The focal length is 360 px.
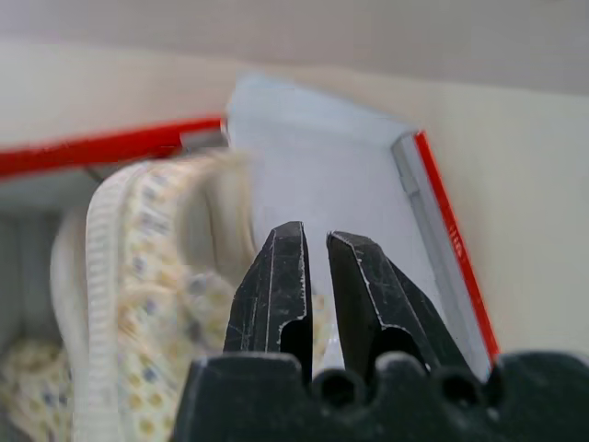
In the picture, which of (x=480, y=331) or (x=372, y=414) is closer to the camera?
(x=372, y=414)

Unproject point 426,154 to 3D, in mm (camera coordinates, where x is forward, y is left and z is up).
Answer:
(245, -91, 45)

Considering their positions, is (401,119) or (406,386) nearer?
(406,386)

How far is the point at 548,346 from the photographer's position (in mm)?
248

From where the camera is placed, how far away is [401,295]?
0.07 metres

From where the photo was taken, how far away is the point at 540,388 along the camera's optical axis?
0.178ft

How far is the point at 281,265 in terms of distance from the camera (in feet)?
0.25

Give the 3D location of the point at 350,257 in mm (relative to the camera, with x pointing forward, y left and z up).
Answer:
(80, -13, -8)

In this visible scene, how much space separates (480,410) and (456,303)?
203mm

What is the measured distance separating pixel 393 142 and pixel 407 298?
0.685 feet

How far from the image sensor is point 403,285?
0.07 m

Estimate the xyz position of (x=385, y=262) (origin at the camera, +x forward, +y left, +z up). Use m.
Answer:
(0.077, -0.020, -0.009)

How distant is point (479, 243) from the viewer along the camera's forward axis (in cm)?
25.8

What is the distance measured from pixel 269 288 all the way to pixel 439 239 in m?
0.20

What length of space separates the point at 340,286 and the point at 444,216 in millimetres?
181

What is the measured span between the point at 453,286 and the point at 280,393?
21.7cm

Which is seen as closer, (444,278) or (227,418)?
(227,418)

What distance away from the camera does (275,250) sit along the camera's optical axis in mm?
80

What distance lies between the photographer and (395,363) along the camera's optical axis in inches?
2.36

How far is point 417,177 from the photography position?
0.25 m

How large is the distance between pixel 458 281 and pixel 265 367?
0.710 feet
